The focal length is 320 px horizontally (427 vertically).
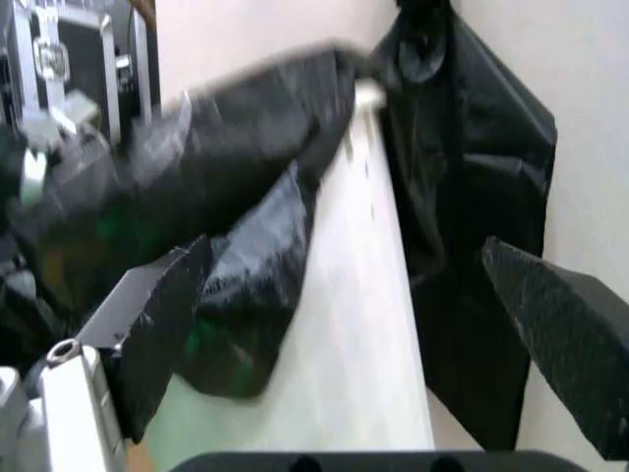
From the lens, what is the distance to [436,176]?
382 millimetres

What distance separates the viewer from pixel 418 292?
40.3 centimetres

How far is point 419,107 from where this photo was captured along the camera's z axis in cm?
38.2

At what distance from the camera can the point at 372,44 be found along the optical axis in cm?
41.9

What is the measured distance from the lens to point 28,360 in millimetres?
637
